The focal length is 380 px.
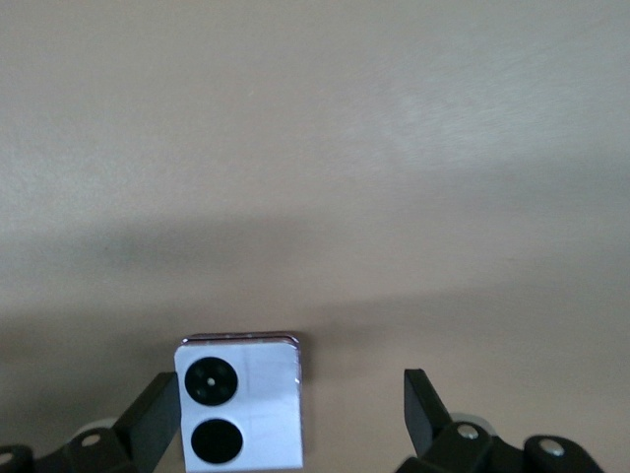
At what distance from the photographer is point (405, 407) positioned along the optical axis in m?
0.147

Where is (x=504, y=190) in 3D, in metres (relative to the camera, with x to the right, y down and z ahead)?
(0.113, -0.029, 0.228)

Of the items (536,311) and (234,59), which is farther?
(536,311)

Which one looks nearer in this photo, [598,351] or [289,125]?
[289,125]

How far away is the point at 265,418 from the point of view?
0.230 m

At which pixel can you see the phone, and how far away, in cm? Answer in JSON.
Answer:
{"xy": [241, 414], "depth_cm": 22.9}

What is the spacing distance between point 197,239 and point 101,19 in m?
0.135

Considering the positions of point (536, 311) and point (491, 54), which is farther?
point (536, 311)

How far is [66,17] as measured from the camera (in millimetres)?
212

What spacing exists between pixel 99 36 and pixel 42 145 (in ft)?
0.233

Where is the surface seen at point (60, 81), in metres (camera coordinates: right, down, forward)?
(-0.148, -0.090, 0.217)

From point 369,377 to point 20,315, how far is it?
0.223 m

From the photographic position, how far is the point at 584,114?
222 mm

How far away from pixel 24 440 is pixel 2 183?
165mm

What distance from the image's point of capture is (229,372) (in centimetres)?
22.5

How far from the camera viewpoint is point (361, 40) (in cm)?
21.5

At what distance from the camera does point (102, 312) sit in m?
0.236

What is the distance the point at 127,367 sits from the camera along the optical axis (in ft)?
0.792
